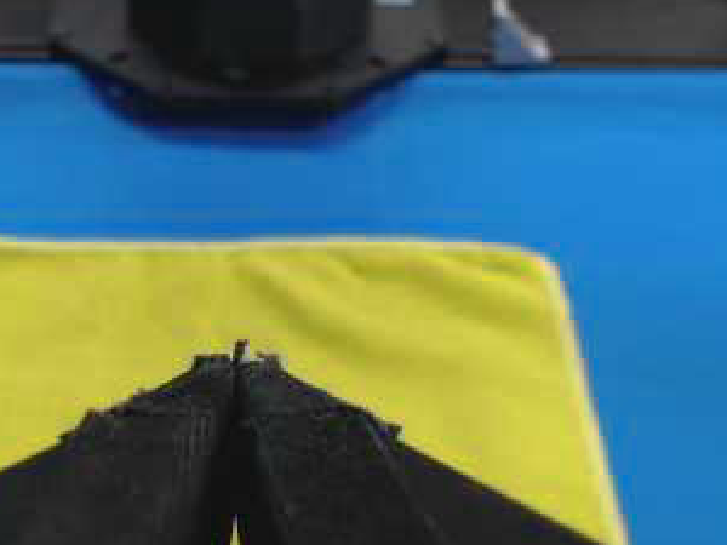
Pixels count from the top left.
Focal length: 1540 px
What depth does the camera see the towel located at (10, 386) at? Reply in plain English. That's 56.3 cm.
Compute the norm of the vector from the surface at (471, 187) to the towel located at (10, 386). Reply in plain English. Best guess: 25.7 cm.
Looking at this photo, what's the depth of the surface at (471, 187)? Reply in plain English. The camera is 72.7 cm from the surface at (471, 187).
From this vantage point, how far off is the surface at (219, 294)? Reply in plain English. It's roughly 62.4 cm from the lens.
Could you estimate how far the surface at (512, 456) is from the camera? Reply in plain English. About 54.9 cm from the camera.
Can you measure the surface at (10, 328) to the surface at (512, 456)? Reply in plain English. The distance is about 20.2 cm.
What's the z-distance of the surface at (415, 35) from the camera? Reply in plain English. Around 80.9 cm.
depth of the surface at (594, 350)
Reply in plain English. About 62.5 cm from the camera.
